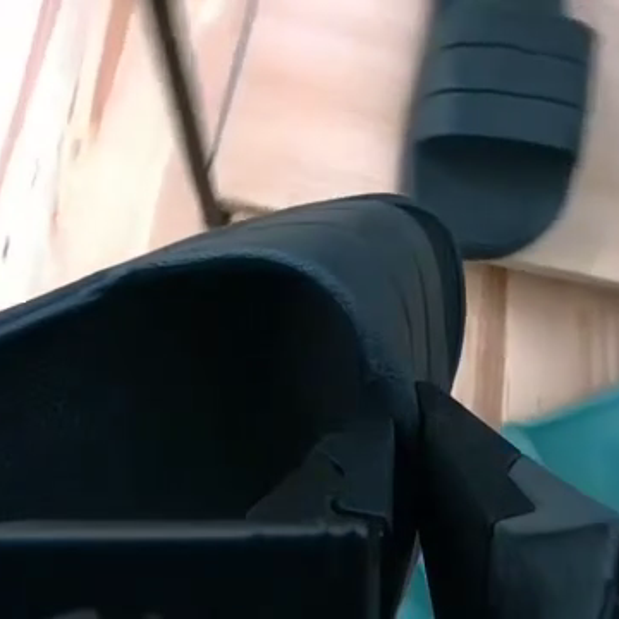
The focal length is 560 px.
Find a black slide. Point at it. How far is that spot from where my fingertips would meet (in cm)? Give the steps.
Where the fingertips would meet: at (411, 411), depth ≈ 11.0 cm
Black slide: at (499, 109), depth ≈ 28.1 cm
Ahead = object depth - fingertip depth = 28.1 - 11.0 = 17.1 cm
Right of the fingertips ≈ 6.0 cm
Down from the fingertips ≈ -12.3 cm
Total distance = √(ahead² + right² + down²) = √(17.1² + 6.0² + (-12.3)²) = 21.9 cm
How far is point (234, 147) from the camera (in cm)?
31.1
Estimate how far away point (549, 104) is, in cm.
28.5
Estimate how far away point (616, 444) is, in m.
0.32
